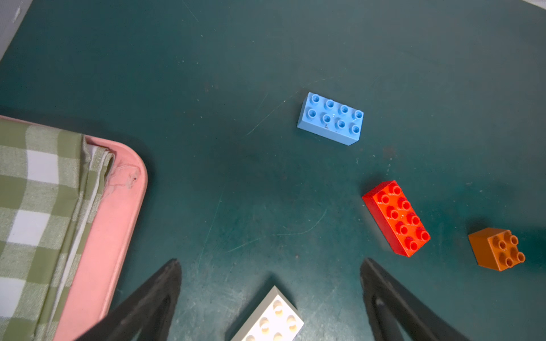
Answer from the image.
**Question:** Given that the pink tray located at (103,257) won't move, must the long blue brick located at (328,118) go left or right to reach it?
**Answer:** left

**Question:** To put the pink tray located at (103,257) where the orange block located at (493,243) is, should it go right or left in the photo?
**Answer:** right

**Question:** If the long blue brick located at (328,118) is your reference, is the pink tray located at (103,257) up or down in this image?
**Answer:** down

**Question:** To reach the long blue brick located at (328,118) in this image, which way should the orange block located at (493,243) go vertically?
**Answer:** up

